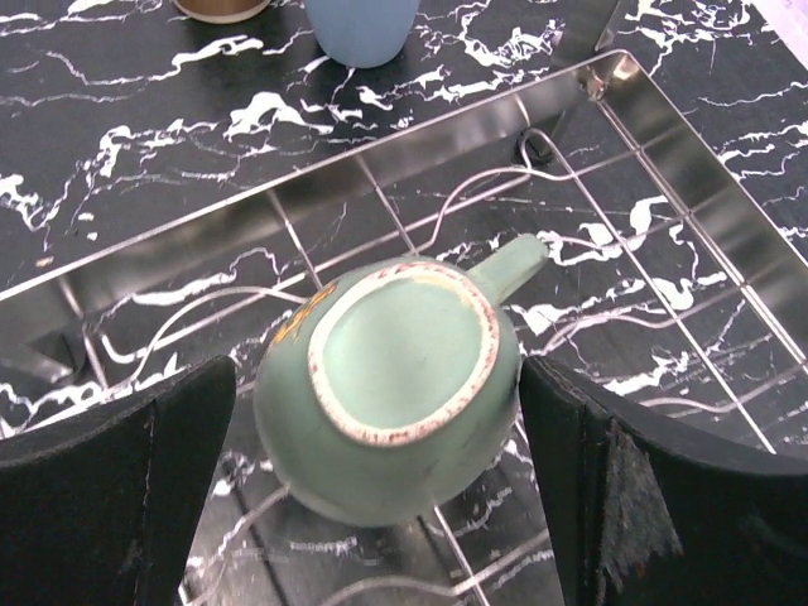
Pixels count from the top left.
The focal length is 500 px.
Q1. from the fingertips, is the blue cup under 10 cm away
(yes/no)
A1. no

